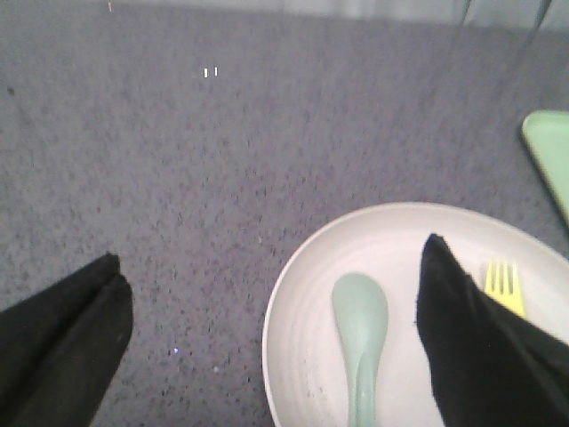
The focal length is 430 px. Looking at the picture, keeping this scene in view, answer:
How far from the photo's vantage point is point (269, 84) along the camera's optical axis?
486mm

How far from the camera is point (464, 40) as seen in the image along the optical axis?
576 mm

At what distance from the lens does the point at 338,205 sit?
36.7 cm

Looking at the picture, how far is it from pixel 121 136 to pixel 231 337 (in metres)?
0.23

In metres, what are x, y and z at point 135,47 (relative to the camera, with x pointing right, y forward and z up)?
(-0.180, 0.529, 0.176)

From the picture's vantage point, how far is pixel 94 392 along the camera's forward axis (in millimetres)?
85

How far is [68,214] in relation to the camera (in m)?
0.35

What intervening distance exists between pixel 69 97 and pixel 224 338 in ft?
1.03

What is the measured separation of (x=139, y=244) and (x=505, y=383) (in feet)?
0.97

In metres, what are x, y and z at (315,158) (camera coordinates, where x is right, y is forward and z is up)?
(0.028, 0.404, 0.032)

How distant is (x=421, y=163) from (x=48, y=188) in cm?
32.7

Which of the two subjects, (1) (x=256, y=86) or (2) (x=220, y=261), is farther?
(1) (x=256, y=86)

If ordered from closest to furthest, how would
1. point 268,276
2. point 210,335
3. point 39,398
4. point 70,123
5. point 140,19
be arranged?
point 39,398
point 210,335
point 268,276
point 70,123
point 140,19

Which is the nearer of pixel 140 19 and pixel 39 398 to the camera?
pixel 39 398

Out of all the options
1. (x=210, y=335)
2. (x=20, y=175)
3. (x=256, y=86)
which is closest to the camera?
(x=210, y=335)

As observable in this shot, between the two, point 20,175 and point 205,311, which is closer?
point 205,311

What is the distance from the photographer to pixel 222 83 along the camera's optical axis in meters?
0.48

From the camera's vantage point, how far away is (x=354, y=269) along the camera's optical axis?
1.052 ft

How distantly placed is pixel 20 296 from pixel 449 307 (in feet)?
0.98

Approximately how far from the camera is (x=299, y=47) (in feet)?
1.79

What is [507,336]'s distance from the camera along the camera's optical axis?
0.07 m

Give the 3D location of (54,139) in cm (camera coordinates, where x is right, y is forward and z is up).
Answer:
(-21.4, 40.7, 5.0)

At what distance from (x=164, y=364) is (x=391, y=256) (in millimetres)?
175
